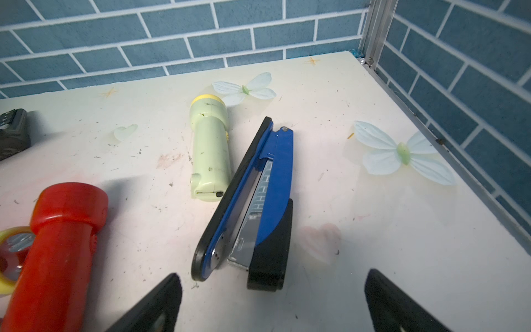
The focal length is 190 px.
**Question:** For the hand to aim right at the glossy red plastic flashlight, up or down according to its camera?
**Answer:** down

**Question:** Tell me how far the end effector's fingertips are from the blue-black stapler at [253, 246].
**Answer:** approx. 36 mm

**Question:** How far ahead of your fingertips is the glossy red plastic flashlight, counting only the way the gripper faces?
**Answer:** approx. 7 mm

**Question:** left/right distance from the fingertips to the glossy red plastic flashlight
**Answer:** 136 mm to the left

